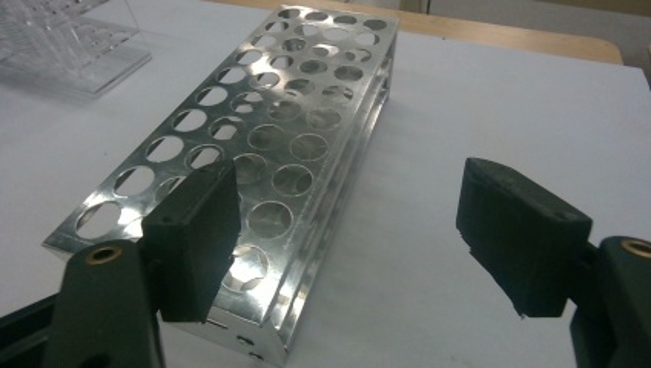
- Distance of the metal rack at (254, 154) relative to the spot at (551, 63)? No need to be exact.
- approximately 13 in
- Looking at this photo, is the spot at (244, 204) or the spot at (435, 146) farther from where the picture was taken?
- the spot at (435, 146)
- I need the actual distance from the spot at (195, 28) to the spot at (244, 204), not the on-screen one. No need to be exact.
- approximately 14 in
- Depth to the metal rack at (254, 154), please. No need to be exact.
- approximately 7 in
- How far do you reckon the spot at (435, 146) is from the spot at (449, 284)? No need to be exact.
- approximately 5 in
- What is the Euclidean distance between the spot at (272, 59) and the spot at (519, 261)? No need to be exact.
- approximately 8 in
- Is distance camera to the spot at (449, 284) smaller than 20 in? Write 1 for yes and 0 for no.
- 1
